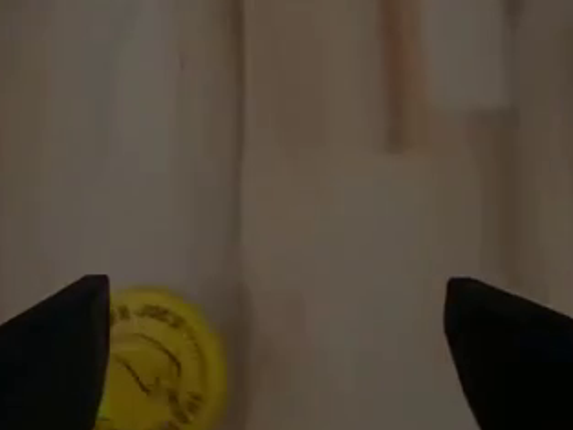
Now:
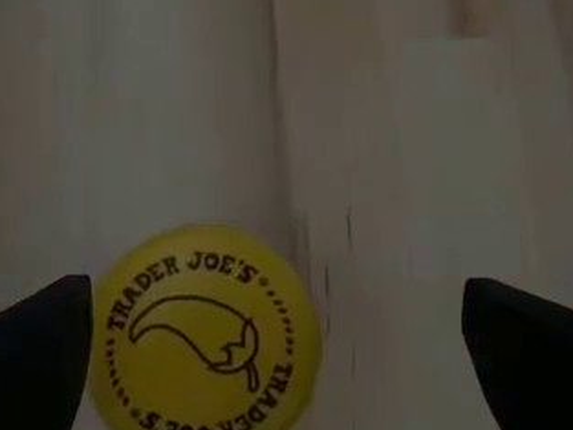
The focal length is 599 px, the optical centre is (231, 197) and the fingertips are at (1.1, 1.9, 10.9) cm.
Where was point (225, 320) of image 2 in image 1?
[158, 356]
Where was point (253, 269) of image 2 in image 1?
[182, 321]
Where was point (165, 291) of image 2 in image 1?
[118, 330]
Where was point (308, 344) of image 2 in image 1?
[219, 381]
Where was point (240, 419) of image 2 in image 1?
out of view
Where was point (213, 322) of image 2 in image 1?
[149, 357]
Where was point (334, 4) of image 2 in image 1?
[293, 116]
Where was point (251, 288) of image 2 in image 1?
[180, 334]
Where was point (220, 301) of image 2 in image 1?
[156, 340]
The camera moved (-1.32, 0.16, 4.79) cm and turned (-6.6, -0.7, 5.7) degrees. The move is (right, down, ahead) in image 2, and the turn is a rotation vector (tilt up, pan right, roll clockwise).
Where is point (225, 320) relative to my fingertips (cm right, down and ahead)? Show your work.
Same point in image 1: (158, 356)
Lens distortion: small
With the camera's turn undone = (158, 356) rotated by (6.6, 0.7, -5.7) degrees = (179, 290)
Parallax in x = 179 - 225 = -46 px
Pixels from centre = 179 - 231 = -52 px
Depth = (focal length · move right - pixels from centre · move ahead) / parallax = (599 · (-1.32) - (-52) · 4.79) / (-46) = (-790.68 - (-249.08)) / (-46) = -541.6 / (-46) = 11.8 cm
Right of the camera = (x - centre x) · depth / focal length = (225 - 231) · 11.8 / 599 = -0.1 cm
Down from the camera = (y - centre y) · depth / focal length = (320 - 197) · 11.8 / 599 = 2.4 cm
From the fingertips = (right, down, depth) - fingertips = (-0.1, 2.4, 11.8) - (1.1, 1.9, 10.9) = (-1.2, 0.5, 0.9) cm
Would the fingertips close on that exact spot? maybe
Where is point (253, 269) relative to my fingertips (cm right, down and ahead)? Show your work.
Same point in image 1: (182, 321)
Lens distortion: small
With the camera's turn undone = (182, 321) rotated by (6.6, 0.7, -5.7) degrees = (199, 254)
Parallax in x = 199 - 253 = -54 px
Pixels from centre = 199 - 231 = -32 px
Depth = (focal length · move right - pixels from centre · move ahead) / parallax = (599 · (-1.32) - (-32) · 4.79) / (-54) = (-790.68 - (-153.28)) / (-54) = -637.4 / (-54) = 11.8 cm
Right of the camera = (x - centre x) · depth / focal length = (253 - 231) · 11.8 / 599 = 0.4 cm
Down from the camera = (y - centre y) · depth / focal length = (269 - 197) · 11.8 / 599 = 1.4 cm
From the fingertips = (right, down, depth) - fingertips = (0.4, 1.4, 11.8) - (1.1, 1.9, 10.9) = (-0.7, -0.5, 0.9) cm
Would the fingertips close on that exact spot? maybe
